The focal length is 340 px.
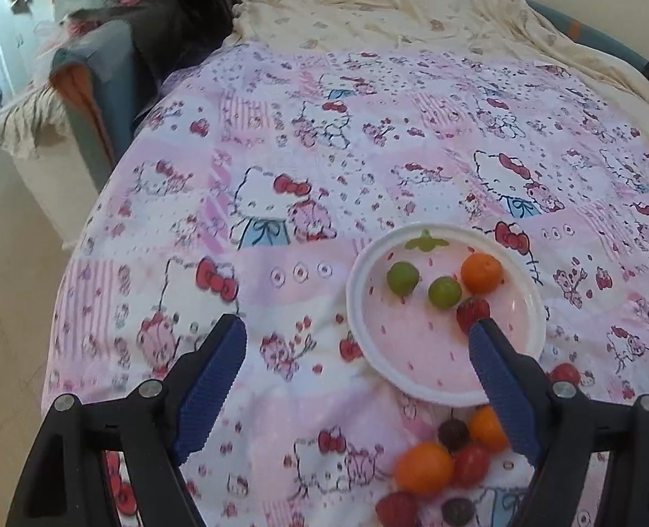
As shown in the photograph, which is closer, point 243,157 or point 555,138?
point 243,157

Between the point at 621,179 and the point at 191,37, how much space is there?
117.1 cm

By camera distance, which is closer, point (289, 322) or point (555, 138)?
point (289, 322)

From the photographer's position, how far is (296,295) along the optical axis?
1.009 ft

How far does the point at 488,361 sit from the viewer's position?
0.306 ft

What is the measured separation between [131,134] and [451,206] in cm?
47.2

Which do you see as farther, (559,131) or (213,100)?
(559,131)

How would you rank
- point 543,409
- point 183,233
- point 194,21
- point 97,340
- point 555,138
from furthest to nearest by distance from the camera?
point 194,21 > point 555,138 > point 183,233 > point 97,340 > point 543,409

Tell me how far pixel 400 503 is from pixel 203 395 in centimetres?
18.3

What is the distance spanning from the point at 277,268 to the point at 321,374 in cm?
10.9

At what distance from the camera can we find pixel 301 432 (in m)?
0.224

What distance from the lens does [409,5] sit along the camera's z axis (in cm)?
97.0

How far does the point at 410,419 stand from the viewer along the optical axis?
242 mm

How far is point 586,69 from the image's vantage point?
0.655 meters

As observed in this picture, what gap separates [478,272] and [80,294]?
15.45 inches

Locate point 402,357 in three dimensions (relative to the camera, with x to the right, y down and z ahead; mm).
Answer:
(67, 83, 280)

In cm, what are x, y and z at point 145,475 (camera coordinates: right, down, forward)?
(-3.6, 4.3, 5.0)

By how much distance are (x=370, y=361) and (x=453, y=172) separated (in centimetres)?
29.2

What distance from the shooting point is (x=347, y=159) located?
42.9cm

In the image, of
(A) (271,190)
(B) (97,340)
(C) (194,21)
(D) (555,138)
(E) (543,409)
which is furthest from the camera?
(C) (194,21)

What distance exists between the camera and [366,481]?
0.211 m

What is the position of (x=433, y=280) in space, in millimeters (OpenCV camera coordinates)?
(112, 19, 333)

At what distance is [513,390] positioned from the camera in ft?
0.243
